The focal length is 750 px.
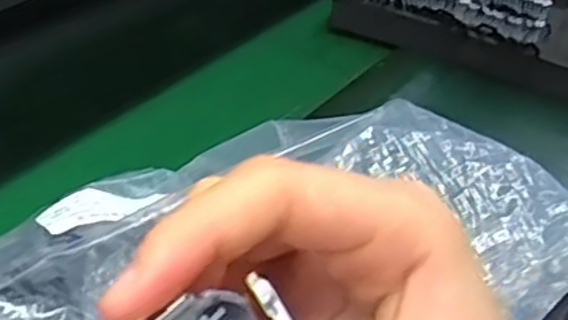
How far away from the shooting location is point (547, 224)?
0.955ft

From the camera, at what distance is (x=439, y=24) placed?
701mm

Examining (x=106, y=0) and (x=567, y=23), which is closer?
(x=567, y=23)

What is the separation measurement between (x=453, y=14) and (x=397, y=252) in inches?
23.01

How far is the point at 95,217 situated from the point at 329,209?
0.28 metres

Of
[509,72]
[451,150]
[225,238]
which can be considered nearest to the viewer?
[225,238]

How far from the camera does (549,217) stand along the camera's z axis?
293mm

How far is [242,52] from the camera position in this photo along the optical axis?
698 mm

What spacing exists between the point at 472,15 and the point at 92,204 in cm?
43.7

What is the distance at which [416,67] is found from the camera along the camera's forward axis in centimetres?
71.2

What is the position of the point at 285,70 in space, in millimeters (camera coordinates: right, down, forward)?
(1, -83, 693)

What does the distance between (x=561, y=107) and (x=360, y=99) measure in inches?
7.55

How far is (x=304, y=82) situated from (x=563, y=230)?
0.42 m

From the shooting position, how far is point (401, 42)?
746 mm

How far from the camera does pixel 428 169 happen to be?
307mm

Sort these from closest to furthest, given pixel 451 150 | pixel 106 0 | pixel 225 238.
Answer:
1. pixel 225 238
2. pixel 451 150
3. pixel 106 0

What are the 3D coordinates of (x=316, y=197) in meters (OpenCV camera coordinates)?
(0.006, 0.007, 0.147)

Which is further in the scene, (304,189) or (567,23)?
(567,23)

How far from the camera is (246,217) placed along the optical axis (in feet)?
0.46

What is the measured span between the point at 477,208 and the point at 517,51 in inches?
16.95

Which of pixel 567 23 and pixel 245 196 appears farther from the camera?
pixel 567 23

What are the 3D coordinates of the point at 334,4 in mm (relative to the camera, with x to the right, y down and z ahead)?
(52, -158, 756)

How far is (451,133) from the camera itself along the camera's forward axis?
0.33 metres
